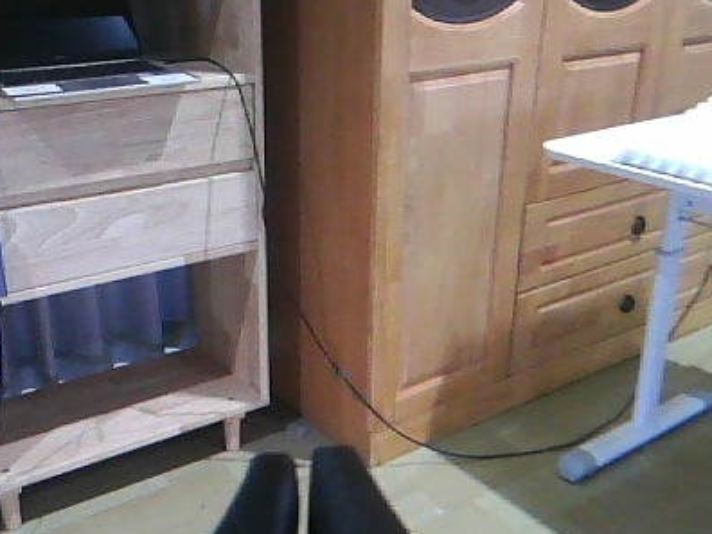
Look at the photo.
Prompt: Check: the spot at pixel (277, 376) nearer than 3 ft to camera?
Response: no

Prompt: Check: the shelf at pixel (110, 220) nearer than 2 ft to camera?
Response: no

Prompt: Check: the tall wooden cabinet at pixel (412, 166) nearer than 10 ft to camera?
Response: yes

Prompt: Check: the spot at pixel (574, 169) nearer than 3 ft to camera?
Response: no

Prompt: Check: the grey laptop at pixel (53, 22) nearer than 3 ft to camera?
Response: no

